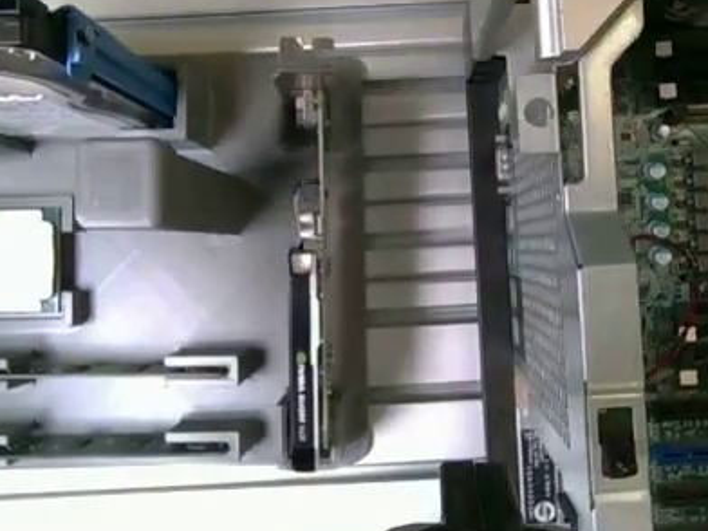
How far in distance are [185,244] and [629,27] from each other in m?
0.24

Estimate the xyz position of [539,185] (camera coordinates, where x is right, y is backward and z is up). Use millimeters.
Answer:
(66, -246, 28)

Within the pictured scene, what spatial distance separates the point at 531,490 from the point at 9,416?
26.6cm

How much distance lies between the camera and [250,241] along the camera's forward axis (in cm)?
36.9

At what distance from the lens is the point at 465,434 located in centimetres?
36.9

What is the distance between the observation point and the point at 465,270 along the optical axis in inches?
14.48

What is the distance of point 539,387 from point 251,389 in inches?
6.17

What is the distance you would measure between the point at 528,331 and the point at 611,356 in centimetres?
10.3

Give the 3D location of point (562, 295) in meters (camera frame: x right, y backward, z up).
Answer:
(0.065, -0.217, -0.009)

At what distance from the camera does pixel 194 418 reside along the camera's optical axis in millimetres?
373

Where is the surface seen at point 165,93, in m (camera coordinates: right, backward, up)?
(-0.085, -0.326, 0.079)

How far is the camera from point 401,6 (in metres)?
0.37

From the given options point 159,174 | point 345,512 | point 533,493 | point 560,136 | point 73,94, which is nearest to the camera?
point 560,136

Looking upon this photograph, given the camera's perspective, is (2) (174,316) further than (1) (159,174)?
Yes

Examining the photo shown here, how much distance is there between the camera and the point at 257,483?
1.246 ft

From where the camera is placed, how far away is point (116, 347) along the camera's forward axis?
37.6 cm

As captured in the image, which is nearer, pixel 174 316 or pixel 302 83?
pixel 302 83

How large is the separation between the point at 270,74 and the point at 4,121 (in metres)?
0.13

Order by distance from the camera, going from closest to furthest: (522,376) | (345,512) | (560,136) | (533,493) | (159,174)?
(560,136) < (159,174) < (522,376) < (533,493) < (345,512)

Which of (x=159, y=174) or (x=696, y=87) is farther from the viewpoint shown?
(x=696, y=87)

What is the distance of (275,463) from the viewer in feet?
1.21

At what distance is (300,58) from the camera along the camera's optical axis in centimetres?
24.6

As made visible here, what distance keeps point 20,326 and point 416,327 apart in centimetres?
19.8
